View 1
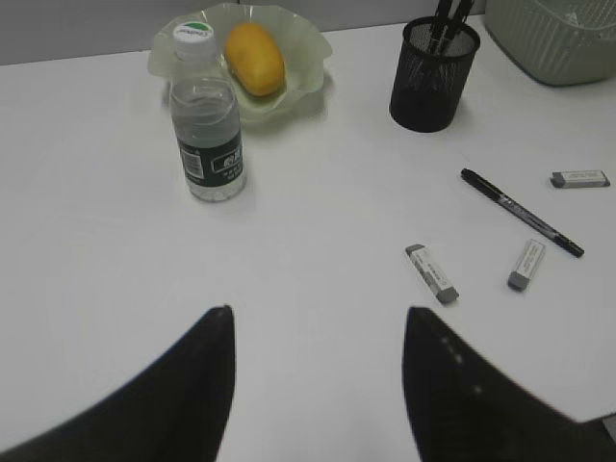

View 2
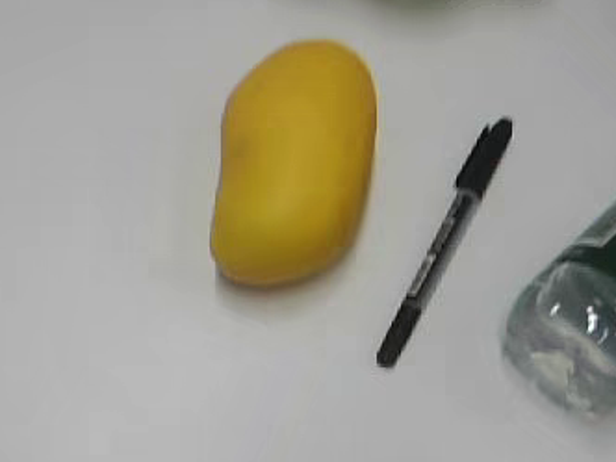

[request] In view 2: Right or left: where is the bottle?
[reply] right
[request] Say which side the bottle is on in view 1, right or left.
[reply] left
